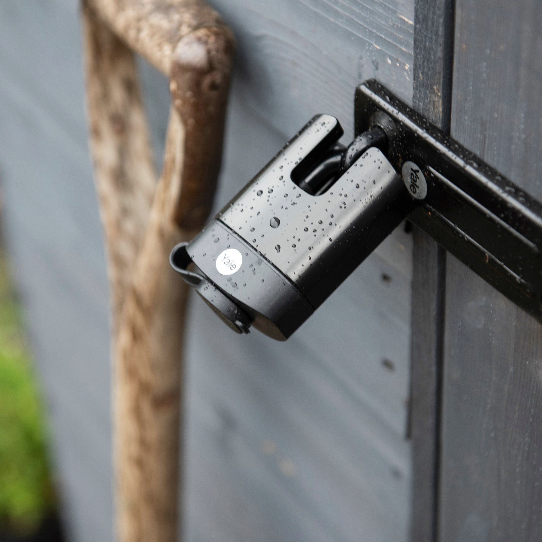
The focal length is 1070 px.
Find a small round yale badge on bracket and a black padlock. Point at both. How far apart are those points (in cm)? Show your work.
Small round yale badge on bracket: at (414, 180), depth: about 44.8 cm
Black padlock: at (295, 229), depth: about 44.8 cm
Offset in the image plane: about 5.4 cm
Depth offset = 44.8 - 44.8 = 0.0 cm
Total distance = sqrt(offset in the image plane^2 + depth offset^2) = sqrt(5.4^2 + 0.0^2) = 5.4 cm
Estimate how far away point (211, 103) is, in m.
0.526
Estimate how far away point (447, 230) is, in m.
0.442
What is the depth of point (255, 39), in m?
0.545
